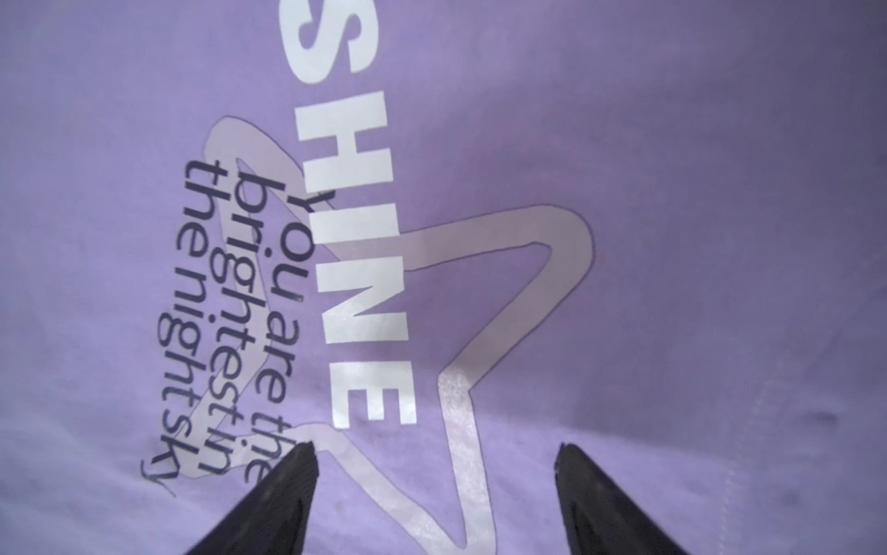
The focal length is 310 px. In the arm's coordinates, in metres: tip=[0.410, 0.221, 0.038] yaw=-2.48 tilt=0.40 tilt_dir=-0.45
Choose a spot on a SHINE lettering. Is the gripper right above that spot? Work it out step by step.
SHINE lettering: pixel (349, 230)
Where the gripper would land: (440, 417)
Error right in the image ≈ -0.032 m
Error up in the image ≈ 0.064 m
Image right, in the arm's axes = (cos(yaw), sin(yaw)) = (cos(-2.48), sin(-2.48)) = (-0.789, -0.614)
Image up, in the arm's axes = (-sin(yaw), cos(yaw)) = (0.614, -0.789)
Move = error right × image right + error up × image up = -0.032 × (-0.789, -0.614) + 0.064 × (0.614, -0.789) = (0.065, -0.031) m
Target = tip + move = (0.410, 0.221) + (0.065, -0.031) = (0.475, 0.190) m
Distance to move = √(0.065² + (-0.031)²) = 0.072 m
Lined up (within 0.02 m)? 0.072 ≥ 0.02, so no
